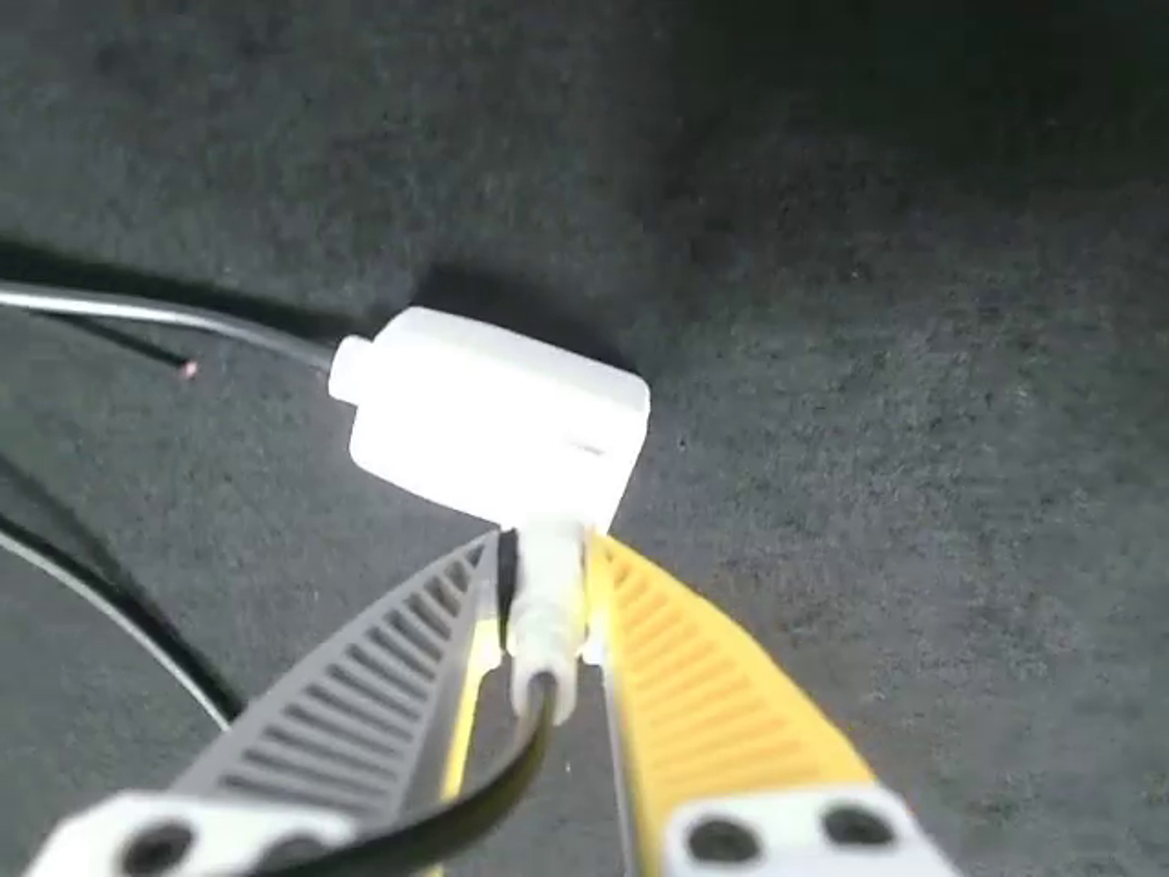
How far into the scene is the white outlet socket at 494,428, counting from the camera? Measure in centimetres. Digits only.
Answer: 15
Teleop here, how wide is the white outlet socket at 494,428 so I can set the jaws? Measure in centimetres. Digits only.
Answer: 4
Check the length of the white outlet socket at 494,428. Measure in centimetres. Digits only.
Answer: 6
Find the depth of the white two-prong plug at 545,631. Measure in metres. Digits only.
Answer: 0.12
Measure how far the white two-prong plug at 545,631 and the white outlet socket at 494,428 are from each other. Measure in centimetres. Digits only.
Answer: 4
